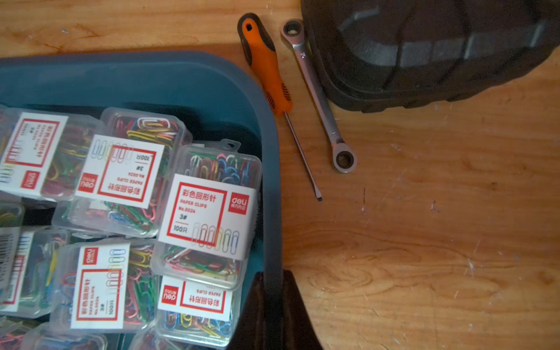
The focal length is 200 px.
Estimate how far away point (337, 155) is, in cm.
15.6
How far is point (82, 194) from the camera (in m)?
0.121
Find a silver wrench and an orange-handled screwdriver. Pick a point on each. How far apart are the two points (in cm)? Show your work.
Silver wrench: pixel (318, 94), depth ≈ 16.6 cm
Orange-handled screwdriver: pixel (267, 69), depth ≈ 16.0 cm
Difference across the image ≈ 4.6 cm
Depth difference = 16.6 - 16.0 = 0.6 cm
Total distance = √(difference across the image² + depth difference²) = √(4.6² + 0.6²) = 4.6 cm
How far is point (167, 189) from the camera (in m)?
0.122
